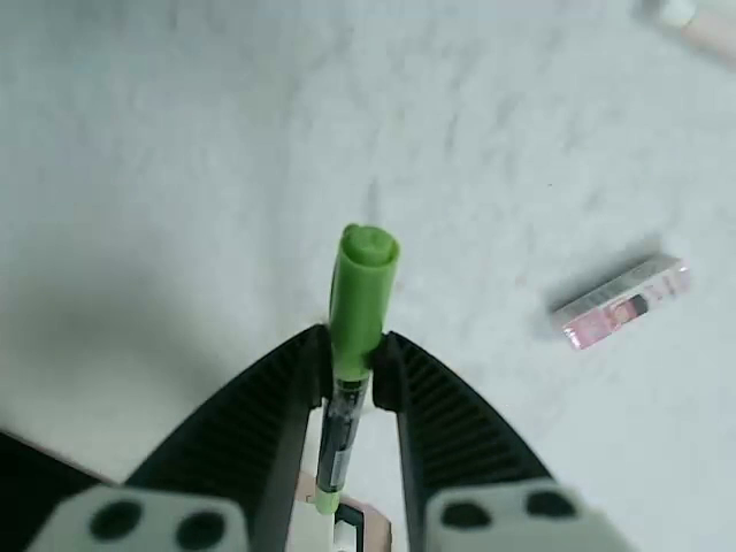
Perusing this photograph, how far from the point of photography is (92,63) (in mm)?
208

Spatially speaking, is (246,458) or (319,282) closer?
(246,458)

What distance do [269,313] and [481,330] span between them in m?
0.10

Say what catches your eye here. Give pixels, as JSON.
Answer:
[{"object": "green-capped marker", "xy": [362, 289]}]

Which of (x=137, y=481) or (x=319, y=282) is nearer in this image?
(x=137, y=481)

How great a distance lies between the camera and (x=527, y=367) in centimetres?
24.9

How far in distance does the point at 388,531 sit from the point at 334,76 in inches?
8.70

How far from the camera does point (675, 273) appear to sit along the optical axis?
0.23 meters

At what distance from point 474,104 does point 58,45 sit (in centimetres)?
16.9

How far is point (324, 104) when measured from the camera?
0.708 feet

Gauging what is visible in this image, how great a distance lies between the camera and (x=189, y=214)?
22.5 centimetres

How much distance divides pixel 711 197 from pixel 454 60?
129mm

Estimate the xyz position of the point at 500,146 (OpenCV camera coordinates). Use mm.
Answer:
(52, -56, 222)

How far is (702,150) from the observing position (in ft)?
0.74

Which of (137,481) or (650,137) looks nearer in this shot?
(137,481)

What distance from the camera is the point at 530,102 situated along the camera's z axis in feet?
0.72

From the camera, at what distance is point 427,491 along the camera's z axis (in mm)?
83

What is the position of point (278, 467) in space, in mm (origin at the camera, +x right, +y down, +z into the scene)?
(-17, 33, 91)
